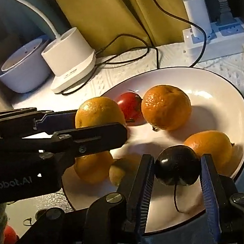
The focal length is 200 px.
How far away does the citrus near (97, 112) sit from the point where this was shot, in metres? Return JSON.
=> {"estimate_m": 0.158}
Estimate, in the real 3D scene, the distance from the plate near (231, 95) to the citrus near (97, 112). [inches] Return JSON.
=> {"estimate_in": 4.4}
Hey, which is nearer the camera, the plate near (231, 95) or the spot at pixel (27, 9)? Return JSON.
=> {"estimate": "plate near (231, 95)"}
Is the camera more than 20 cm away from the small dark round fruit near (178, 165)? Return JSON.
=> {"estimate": false}
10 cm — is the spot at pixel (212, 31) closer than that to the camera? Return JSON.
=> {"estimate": false}
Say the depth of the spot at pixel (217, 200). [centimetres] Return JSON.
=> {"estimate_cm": 7.2}
